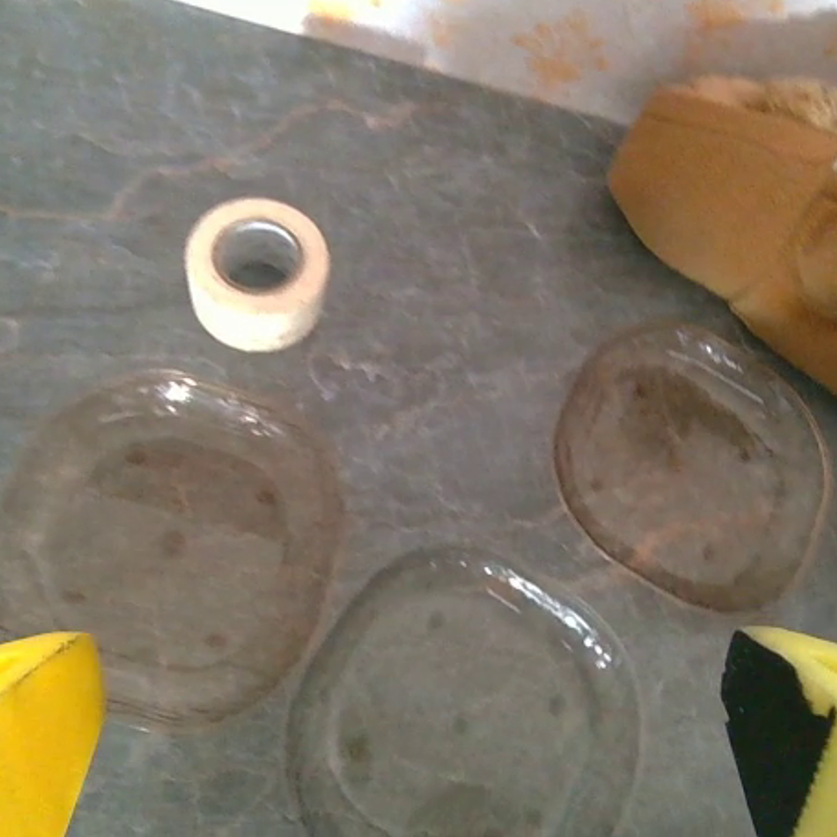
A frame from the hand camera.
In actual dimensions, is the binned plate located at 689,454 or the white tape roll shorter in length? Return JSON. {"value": "white tape roll"}
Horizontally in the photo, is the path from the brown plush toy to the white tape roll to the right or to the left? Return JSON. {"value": "left"}
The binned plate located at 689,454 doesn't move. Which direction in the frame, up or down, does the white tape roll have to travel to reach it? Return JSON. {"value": "down"}
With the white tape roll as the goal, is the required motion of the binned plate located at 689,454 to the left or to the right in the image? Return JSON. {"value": "left"}
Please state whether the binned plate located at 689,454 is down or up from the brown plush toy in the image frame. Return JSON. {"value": "down"}
